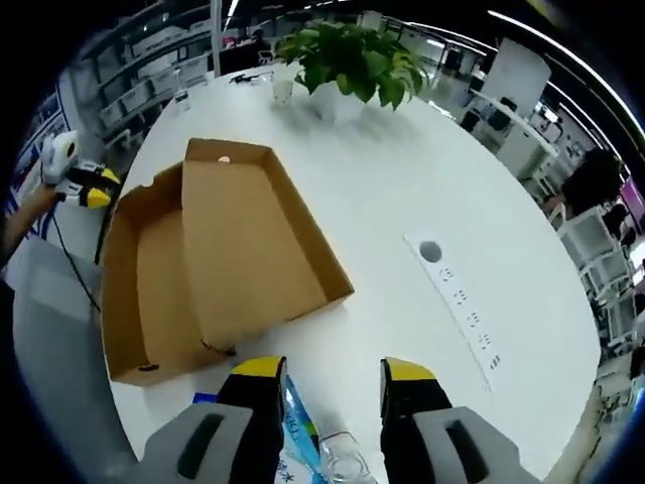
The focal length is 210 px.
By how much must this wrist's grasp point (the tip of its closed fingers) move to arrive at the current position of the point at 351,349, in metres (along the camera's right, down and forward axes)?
(0.012, 0.053, 0.112)

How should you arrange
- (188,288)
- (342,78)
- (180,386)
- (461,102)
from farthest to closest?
(461,102) → (342,78) → (188,288) → (180,386)

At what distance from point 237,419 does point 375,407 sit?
213 millimetres

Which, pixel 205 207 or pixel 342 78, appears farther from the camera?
pixel 342 78

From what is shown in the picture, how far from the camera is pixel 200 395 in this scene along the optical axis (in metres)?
0.160

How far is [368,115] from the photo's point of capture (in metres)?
0.540

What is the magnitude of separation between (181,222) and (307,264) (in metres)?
0.244

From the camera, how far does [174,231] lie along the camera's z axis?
0.292 metres

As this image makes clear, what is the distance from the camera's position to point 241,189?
0.287 meters

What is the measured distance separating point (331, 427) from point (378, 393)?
0.228 feet

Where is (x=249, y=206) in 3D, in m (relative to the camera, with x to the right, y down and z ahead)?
(-0.115, -0.074, 0.275)

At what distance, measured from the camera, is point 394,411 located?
0.202 ft

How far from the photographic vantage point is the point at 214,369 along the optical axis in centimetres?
20.9

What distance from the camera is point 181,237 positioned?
28.8 centimetres

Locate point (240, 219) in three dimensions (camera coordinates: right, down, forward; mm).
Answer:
(-117, -51, 253)

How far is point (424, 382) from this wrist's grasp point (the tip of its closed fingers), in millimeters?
59

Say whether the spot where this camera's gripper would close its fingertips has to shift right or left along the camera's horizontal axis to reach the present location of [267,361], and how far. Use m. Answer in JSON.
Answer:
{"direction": "left", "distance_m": 0.044}

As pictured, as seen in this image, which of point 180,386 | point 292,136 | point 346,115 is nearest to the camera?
point 180,386

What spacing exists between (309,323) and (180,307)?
0.604 ft

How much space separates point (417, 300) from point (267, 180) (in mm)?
302

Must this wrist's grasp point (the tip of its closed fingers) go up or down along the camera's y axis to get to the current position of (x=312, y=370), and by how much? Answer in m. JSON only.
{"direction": "down", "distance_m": 0.074}

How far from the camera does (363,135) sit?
1.533ft

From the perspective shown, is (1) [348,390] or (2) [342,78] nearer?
(1) [348,390]

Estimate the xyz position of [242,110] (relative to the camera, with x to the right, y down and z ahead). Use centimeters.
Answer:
(-29.1, -48.4, 52.4)

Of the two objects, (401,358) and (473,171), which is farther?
(473,171)

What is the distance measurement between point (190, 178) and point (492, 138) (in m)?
4.408

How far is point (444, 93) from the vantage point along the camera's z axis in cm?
280.9
